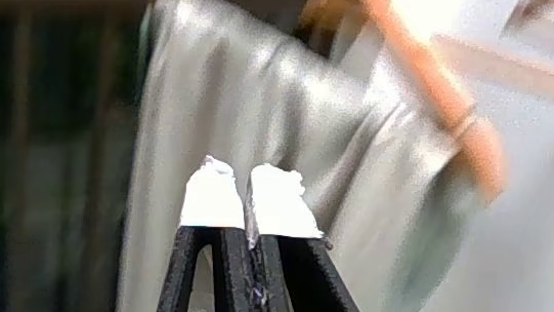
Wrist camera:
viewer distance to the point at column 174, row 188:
598mm
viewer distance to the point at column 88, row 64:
981mm
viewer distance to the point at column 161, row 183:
595mm
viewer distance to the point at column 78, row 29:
946mm
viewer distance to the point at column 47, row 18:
919mm
